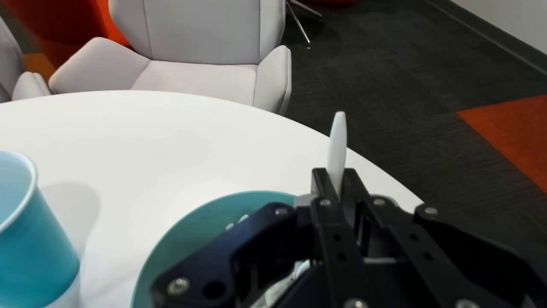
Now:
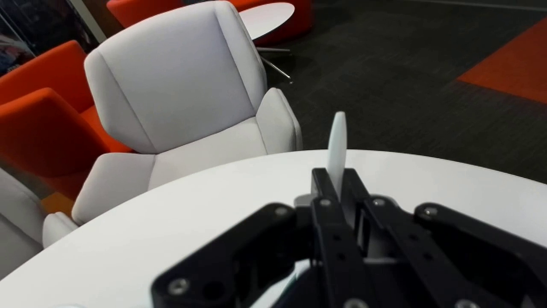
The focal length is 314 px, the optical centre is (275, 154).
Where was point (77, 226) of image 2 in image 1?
[50, 93]
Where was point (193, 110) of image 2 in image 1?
[203, 33]
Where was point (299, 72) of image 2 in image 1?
[321, 40]
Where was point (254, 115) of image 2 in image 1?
[256, 64]
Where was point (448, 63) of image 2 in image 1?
[456, 94]
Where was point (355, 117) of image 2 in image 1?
[350, 106]
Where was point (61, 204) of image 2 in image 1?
[43, 67]
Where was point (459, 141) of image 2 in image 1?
[428, 168]
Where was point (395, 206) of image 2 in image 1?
on the gripper
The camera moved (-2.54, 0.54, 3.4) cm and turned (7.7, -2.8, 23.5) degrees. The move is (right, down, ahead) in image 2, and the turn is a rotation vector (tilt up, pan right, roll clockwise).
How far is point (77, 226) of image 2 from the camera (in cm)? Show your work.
Match in image 1: (50, 93)
Lens distortion: small
Without the rotation = (50, 93) rotated by (-7.7, 2.8, -23.5) degrees = (75, 224)
Parallax in x = 75 - 77 = -2 px, too small to triangulate
Depth by eye ≈ 73.0 cm
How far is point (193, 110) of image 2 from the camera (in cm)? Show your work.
Match in image 1: (203, 33)
Lens distortion: small
Without the rotation = (203, 33) rotated by (-7.7, 2.8, -23.5) degrees = (189, 113)
Parallax in x = 189 - 193 = -4 px, too small to triangulate
Depth by eye ≈ 106.0 cm
